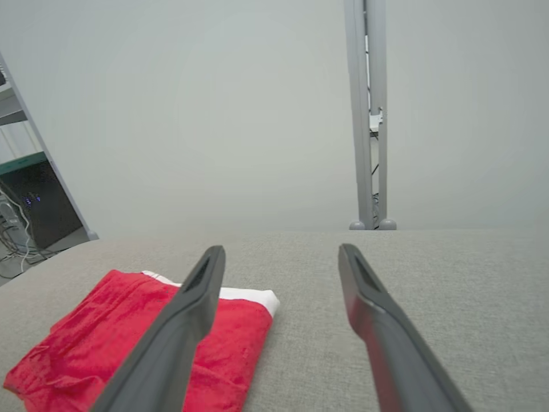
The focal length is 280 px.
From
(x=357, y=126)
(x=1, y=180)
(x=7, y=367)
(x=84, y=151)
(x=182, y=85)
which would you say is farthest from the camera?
(x=1, y=180)

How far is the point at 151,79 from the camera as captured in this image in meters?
0.73

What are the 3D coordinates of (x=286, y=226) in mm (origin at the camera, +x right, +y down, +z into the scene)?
(33, 59, 787)

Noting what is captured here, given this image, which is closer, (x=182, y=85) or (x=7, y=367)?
(x=7, y=367)

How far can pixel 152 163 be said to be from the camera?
84.1 cm

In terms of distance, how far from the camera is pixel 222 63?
0.67 m

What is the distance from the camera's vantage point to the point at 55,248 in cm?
167.0

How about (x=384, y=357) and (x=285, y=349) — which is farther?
(x=285, y=349)

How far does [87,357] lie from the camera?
0.20 metres

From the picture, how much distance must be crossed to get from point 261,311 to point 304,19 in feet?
1.90

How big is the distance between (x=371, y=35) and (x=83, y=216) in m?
1.08

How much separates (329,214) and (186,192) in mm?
424

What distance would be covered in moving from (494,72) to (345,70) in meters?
0.27

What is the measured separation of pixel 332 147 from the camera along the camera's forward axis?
0.66 meters

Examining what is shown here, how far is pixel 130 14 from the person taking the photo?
68.4 cm

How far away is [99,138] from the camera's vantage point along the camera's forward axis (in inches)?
34.00

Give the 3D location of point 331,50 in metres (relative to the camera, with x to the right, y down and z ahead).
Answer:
(0.115, -0.312, 0.587)

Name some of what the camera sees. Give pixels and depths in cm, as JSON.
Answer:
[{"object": "garment", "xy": [83, 337], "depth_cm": 21.3}]
